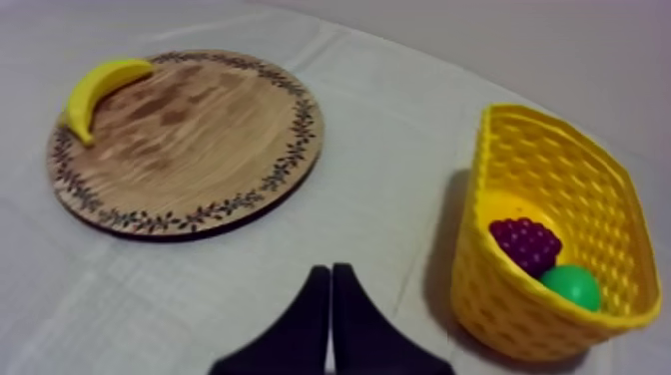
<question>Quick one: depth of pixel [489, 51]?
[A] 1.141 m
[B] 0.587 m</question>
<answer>[B]</answer>
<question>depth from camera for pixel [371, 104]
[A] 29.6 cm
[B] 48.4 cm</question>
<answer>[B]</answer>
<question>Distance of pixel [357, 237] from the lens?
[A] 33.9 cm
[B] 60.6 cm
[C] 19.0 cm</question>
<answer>[A]</answer>
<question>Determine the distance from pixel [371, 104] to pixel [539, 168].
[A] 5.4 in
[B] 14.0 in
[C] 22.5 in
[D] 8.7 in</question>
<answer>[D]</answer>
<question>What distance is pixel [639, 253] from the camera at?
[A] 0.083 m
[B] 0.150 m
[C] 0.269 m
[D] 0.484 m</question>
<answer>[C]</answer>
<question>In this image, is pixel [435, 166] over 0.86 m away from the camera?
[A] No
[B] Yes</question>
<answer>[A]</answer>
